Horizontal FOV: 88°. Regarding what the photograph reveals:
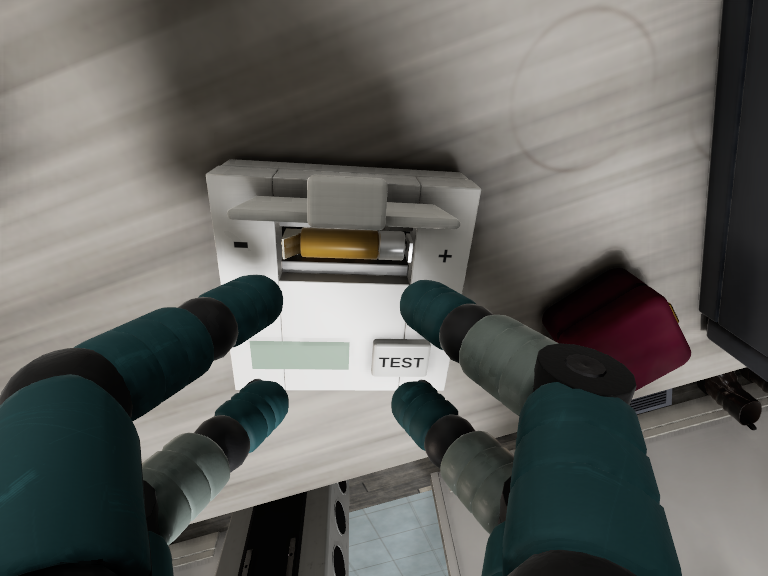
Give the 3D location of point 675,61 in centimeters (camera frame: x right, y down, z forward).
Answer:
(13.5, -10.5, 18.3)

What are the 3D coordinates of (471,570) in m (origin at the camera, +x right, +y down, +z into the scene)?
(0.285, 0.921, 1.286)

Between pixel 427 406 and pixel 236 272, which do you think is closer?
pixel 427 406

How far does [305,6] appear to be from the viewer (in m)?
0.163

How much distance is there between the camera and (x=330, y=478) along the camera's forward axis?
303mm

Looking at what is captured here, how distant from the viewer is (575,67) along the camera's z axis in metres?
0.181

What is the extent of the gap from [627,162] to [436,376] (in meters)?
0.150

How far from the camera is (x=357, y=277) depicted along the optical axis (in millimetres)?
192

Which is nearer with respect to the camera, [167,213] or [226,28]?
[226,28]

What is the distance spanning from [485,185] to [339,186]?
0.368 ft

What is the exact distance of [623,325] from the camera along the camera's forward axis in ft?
0.666

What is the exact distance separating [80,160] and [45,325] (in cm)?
10.3

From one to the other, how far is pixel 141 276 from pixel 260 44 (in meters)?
0.134

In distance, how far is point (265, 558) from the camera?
0.678 meters

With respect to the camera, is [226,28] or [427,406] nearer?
[427,406]

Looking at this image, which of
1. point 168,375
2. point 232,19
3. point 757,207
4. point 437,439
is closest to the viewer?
point 168,375

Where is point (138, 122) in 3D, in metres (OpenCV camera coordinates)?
(-0.111, -0.075, 0.179)

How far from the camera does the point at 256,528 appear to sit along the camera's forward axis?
2.405 ft

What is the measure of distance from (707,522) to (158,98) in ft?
5.530

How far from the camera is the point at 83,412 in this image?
2.22 inches

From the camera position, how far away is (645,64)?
18.3cm

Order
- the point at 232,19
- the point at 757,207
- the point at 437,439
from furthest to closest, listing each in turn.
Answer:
1. the point at 757,207
2. the point at 232,19
3. the point at 437,439

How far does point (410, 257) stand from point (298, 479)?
0.212 m
